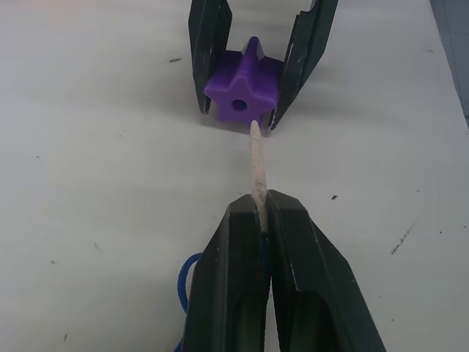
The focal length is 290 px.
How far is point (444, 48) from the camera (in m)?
0.190
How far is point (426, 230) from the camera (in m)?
0.124
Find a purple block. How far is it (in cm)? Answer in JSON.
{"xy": [243, 83], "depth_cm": 12.5}
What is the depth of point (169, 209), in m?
0.126
